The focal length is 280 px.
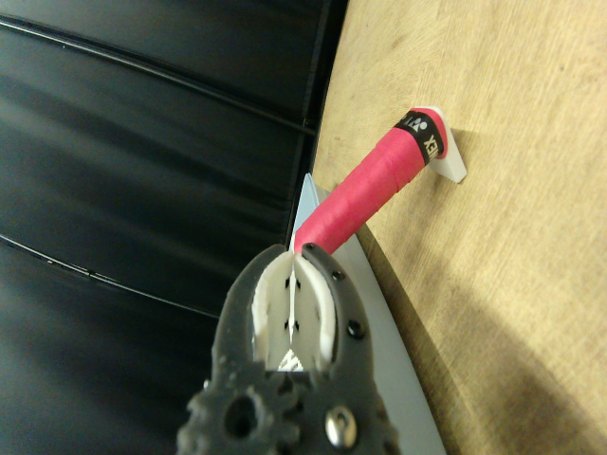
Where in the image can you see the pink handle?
(365, 190)

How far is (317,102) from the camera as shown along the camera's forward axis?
649mm

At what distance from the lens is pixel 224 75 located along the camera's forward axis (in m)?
0.649

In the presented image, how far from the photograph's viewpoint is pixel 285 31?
60.2cm

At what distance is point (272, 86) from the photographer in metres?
0.645

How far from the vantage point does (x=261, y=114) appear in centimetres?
66.4

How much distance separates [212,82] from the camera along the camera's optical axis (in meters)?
0.657

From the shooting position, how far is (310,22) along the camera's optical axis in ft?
1.929

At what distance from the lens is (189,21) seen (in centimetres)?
61.8

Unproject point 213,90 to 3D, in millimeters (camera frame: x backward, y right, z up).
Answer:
(-661, -174, 272)

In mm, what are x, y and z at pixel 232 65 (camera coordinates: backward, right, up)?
(-639, -125, 320)

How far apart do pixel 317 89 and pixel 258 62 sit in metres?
0.147
